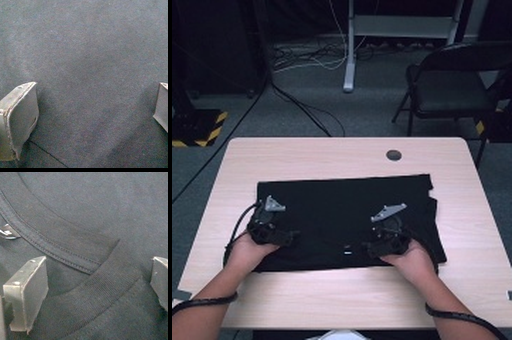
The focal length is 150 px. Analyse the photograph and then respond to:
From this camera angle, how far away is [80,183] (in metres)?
0.180

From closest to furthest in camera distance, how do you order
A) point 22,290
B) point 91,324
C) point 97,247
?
1. point 22,290
2. point 91,324
3. point 97,247

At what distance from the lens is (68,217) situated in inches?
6.58

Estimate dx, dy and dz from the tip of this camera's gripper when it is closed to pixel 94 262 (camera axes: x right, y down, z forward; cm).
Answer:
(-0.1, -0.1, 2.0)

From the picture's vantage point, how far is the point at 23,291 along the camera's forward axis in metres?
0.067

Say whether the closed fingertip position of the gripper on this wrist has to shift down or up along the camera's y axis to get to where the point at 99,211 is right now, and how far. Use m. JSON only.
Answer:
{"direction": "up", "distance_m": 0.056}

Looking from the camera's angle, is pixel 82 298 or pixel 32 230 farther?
pixel 32 230

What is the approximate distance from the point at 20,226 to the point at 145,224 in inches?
5.14

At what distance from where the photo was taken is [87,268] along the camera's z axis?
0.422 feet

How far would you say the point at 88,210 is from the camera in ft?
0.555

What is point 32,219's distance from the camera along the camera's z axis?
0.537 ft

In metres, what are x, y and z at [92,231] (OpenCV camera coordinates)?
(0.009, -0.025, 0.157)

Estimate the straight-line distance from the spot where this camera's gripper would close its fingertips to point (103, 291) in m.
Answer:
0.020

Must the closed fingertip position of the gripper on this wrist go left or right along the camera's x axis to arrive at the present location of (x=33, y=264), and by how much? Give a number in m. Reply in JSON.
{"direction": "left", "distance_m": 0.039}

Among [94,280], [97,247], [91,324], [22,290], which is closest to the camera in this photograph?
[22,290]

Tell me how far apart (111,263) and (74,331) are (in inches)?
2.35

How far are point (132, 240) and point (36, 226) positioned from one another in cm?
10.0

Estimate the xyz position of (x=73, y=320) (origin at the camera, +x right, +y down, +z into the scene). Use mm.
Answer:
(-6, 41, 97)

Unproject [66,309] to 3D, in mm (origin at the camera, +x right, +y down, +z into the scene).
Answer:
(-12, 37, 104)

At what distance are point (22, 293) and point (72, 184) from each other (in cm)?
15.3

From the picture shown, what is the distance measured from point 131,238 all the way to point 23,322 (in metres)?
0.121

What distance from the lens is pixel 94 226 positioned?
16.2 cm

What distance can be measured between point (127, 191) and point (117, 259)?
9.2 centimetres

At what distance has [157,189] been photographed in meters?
0.175

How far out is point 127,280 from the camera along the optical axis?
11.5cm

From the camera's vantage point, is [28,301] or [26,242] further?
[26,242]
